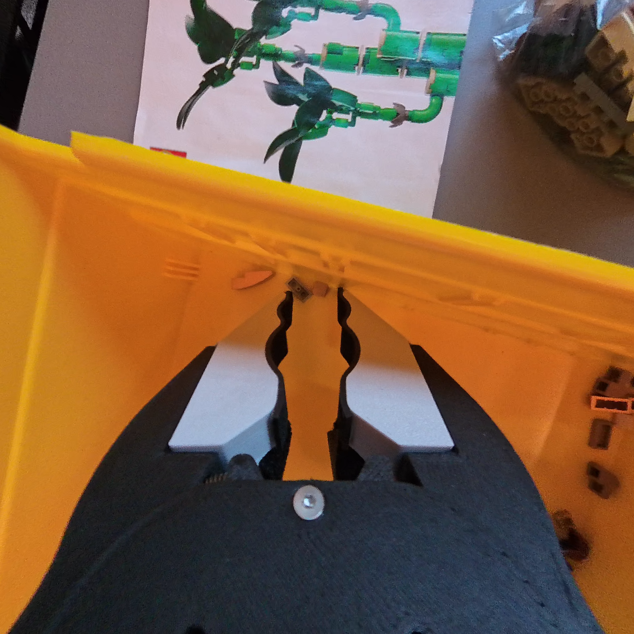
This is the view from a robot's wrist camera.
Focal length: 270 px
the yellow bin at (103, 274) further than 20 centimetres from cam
No.
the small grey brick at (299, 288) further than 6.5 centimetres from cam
Yes.
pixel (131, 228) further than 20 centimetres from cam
No.
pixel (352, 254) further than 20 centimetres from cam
No.
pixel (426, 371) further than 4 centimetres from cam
Yes.
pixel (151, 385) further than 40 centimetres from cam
No.
